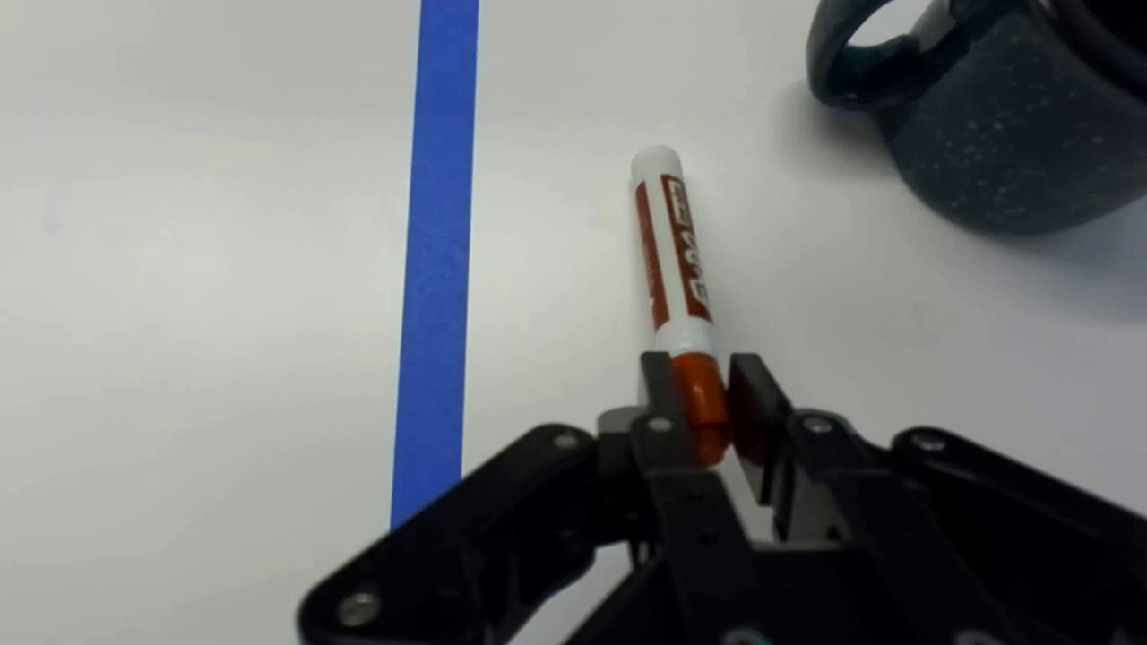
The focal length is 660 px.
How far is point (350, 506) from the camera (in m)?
0.229
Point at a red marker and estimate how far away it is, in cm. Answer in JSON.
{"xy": [675, 255], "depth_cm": 19.5}
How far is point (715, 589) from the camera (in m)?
0.077
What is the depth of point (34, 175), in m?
0.260
